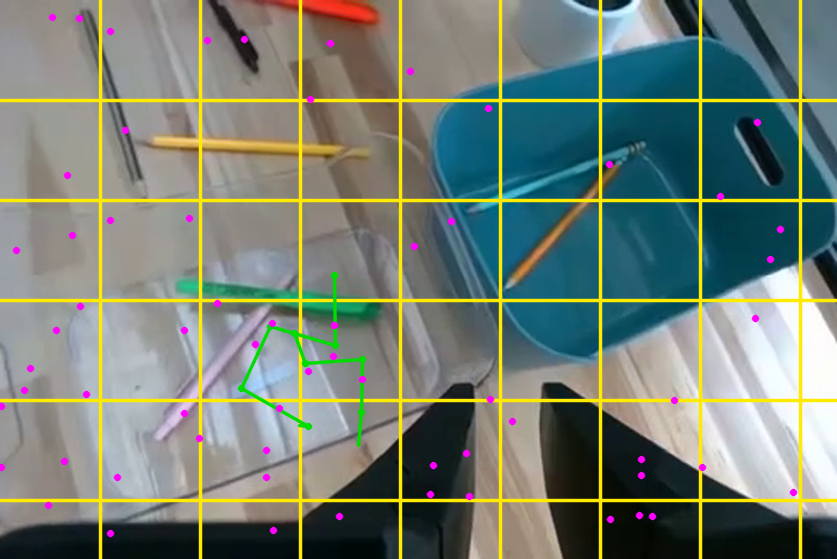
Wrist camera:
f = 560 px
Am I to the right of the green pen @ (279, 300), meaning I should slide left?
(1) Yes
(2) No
(1)
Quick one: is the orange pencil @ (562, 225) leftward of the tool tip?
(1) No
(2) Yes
(1)
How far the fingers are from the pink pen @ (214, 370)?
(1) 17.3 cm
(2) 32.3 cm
(2)
